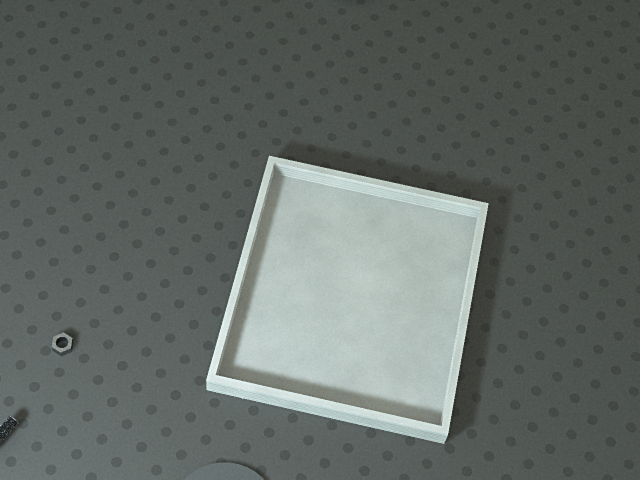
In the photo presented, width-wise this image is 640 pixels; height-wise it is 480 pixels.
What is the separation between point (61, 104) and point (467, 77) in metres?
0.39

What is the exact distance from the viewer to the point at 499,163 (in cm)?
119.8

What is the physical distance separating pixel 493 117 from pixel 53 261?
1.417 feet

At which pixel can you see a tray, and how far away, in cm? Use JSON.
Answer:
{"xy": [351, 300], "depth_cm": 111.7}

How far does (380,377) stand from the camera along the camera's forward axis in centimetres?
108.4

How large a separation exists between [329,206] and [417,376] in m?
0.18

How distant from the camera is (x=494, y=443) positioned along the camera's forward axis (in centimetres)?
106.5

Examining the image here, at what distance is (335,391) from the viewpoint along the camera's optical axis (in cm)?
107.5

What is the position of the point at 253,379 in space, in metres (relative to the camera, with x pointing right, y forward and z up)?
(-0.056, 1.075, -0.117)

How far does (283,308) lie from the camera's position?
1109 millimetres

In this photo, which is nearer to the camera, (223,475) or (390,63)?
(223,475)

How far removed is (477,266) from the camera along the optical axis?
1120 millimetres

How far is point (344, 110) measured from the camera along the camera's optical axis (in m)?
1.22

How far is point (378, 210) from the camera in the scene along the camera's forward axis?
1162mm

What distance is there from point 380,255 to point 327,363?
11.5 centimetres

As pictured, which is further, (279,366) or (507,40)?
(507,40)

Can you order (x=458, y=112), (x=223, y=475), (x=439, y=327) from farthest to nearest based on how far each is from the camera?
(x=458, y=112) > (x=439, y=327) > (x=223, y=475)

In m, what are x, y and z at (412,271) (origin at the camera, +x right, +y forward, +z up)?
(0.082, 1.134, -0.028)
